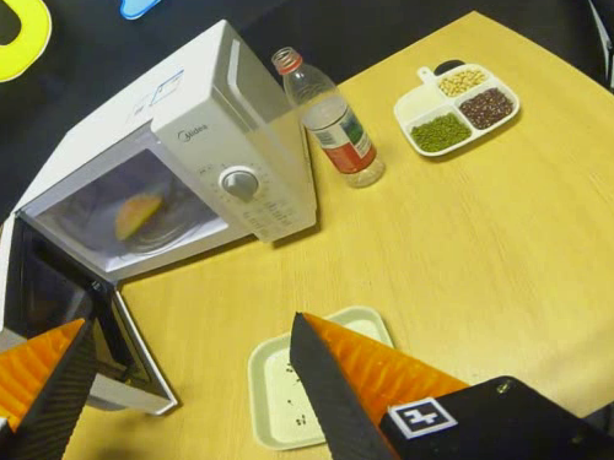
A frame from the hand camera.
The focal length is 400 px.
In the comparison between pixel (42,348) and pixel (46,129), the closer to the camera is pixel (42,348).
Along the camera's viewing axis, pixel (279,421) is 33 centimeters out.
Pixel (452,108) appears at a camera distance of 48 centimeters.
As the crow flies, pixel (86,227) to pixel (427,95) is 57 centimeters.
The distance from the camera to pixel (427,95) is 53 centimeters.
